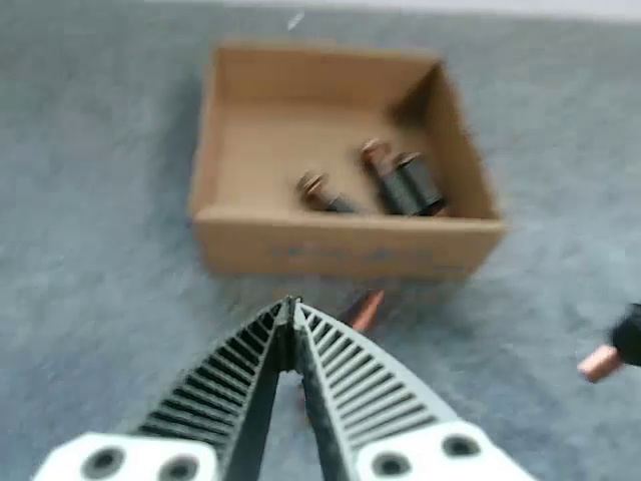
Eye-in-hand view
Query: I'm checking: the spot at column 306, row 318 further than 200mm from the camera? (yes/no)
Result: No
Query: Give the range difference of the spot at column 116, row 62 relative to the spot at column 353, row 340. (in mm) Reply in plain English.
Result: The distance from the camera to the spot at column 116, row 62 exceeds that to the spot at column 353, row 340 by 237mm.
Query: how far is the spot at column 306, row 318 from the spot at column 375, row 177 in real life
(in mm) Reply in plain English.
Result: distance from the spot at column 375, row 177 to the spot at column 306, row 318 is roughly 178mm
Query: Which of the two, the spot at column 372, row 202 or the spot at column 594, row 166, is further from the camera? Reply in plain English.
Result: Of the pair the spot at column 372, row 202 and the spot at column 594, row 166, the one farther out is the spot at column 594, row 166.
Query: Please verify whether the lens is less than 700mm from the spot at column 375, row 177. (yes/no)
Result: Yes
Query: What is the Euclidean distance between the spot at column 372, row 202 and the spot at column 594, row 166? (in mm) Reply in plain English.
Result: The 3D distance between the spot at column 372, row 202 and the spot at column 594, row 166 comes to 177mm.
